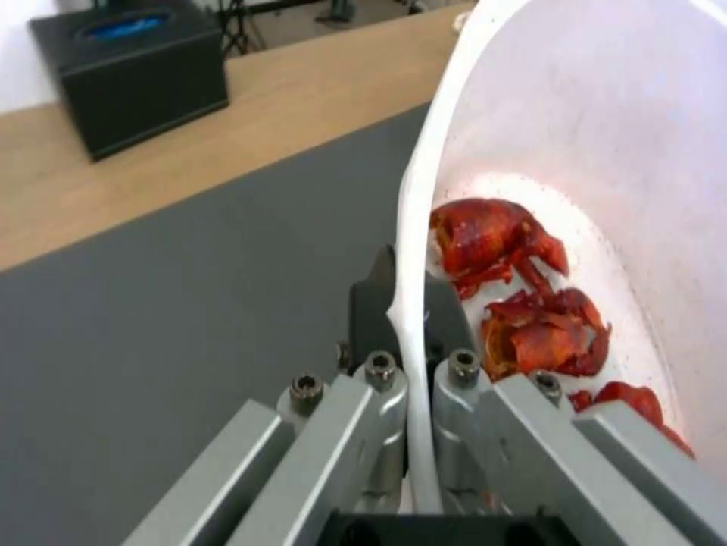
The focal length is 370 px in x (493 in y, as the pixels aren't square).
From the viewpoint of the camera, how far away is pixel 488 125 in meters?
0.19

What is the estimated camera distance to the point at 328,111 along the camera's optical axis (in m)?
0.60

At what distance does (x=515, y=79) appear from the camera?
178 mm

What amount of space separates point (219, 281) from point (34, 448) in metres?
0.18

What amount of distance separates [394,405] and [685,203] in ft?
0.64

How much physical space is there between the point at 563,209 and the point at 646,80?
62mm

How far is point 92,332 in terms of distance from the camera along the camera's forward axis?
34.6 cm

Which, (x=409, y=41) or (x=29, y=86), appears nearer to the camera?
(x=29, y=86)

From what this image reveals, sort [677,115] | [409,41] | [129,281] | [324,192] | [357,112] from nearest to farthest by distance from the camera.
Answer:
[677,115] → [129,281] → [324,192] → [357,112] → [409,41]

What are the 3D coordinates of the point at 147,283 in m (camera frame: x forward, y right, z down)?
(0.382, -0.225, 0.008)

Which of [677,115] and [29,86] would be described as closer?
[677,115]

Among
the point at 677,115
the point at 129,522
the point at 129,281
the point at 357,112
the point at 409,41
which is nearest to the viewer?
the point at 677,115

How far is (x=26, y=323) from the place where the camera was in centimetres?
34.4

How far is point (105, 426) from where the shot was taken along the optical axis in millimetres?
305

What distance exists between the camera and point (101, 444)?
0.30 meters

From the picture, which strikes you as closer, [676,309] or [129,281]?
[676,309]

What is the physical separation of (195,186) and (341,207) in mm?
187

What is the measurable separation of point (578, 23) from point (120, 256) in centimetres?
43.5

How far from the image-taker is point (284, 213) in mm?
461

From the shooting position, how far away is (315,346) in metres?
0.37

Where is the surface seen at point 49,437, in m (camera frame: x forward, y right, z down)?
(0.296, -0.255, 0.100)

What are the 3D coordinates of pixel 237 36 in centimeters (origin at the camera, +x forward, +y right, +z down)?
(201.9, -69.3, -97.7)

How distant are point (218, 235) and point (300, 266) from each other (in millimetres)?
101
